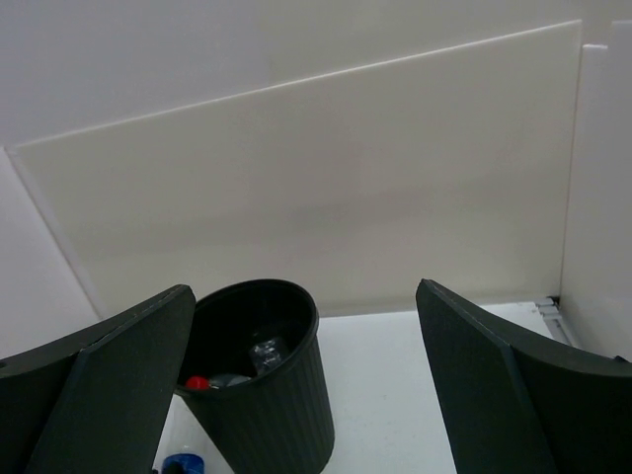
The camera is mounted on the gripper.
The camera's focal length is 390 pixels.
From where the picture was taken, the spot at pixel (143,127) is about 82.5 centimetres away.
